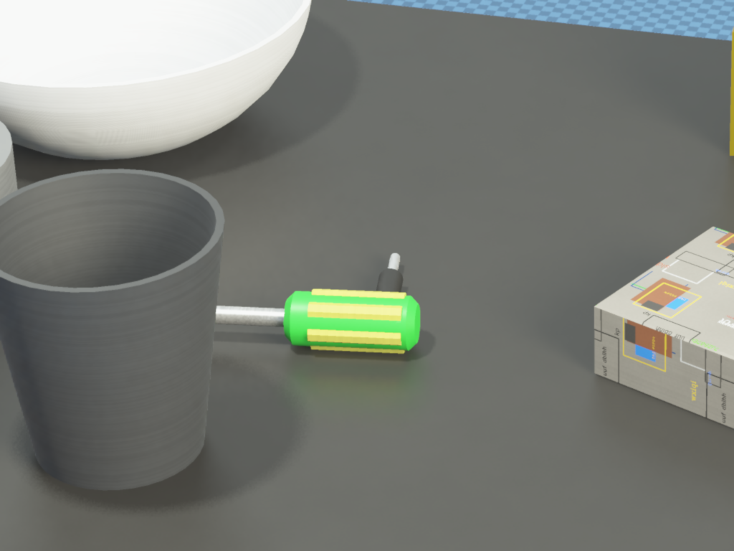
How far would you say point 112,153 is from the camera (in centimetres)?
126.8

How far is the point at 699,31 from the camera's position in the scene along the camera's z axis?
9.292 ft

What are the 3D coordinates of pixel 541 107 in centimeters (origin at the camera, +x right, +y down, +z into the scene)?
(7.8, -7.5, 132.4)

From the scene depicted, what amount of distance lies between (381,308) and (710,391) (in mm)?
133

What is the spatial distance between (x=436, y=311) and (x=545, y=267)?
0.055 meters

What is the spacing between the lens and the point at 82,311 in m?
1.021

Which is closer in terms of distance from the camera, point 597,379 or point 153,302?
point 153,302

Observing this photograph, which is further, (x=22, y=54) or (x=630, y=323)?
(x=22, y=54)

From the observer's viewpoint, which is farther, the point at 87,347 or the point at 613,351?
the point at 613,351

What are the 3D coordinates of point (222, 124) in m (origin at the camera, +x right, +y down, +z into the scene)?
(-0.063, -0.065, 1.282)

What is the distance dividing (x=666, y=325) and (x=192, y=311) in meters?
0.181

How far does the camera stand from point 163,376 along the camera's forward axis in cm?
104.7

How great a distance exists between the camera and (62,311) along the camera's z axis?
1.022m

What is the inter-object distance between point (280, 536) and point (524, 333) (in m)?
0.161

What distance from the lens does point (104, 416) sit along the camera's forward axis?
41.35 inches

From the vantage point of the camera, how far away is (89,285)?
3.626ft

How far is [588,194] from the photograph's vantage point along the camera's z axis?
125.1 cm
